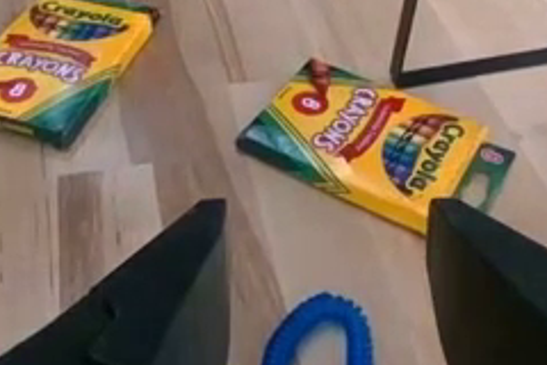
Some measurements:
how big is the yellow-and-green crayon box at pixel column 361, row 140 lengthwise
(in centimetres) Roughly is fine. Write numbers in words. twelve centimetres
